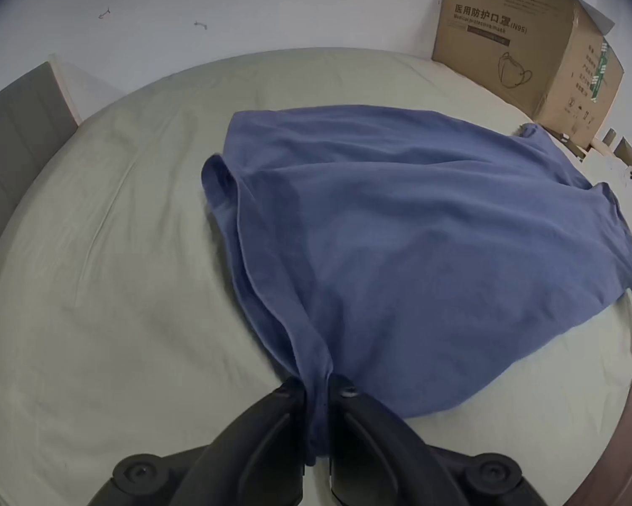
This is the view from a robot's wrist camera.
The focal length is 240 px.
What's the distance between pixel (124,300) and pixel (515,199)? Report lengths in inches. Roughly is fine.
About 14in.
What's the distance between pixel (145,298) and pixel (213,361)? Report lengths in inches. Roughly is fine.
About 3in.
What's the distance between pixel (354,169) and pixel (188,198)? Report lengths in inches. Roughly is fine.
About 6in.
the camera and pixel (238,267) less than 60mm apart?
No.
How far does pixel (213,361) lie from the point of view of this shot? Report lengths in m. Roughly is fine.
About 0.12m.
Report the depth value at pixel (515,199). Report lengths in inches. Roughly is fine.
About 7in.
